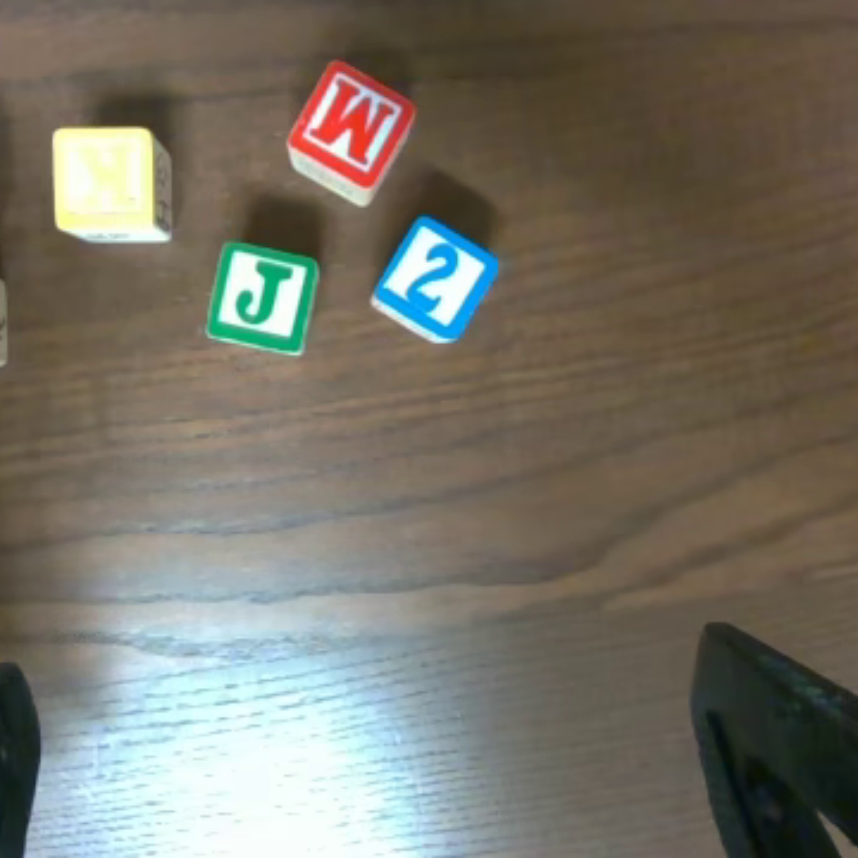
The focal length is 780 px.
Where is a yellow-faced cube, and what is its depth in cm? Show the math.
Location: (110, 158)
Edges: (113, 129), (113, 241)
Apparent span = 241 - 129 = 112 px
Actual span: about 3.3 cm
Depth = focal length * actual span / apparent span = 780 * 3.3 / 112 = 23.0 cm
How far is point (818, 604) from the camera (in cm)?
28.0
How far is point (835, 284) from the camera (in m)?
0.270
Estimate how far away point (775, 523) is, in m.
0.277
